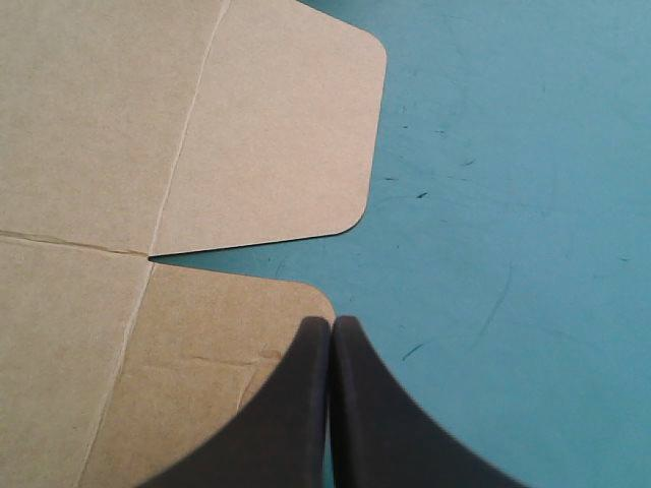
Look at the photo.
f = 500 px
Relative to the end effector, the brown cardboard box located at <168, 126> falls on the left.
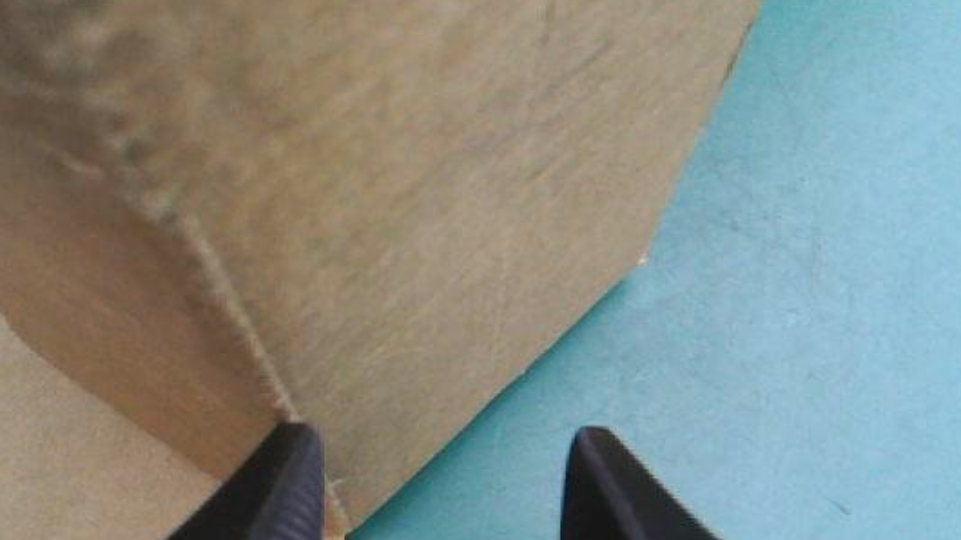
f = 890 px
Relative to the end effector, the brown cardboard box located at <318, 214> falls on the left.
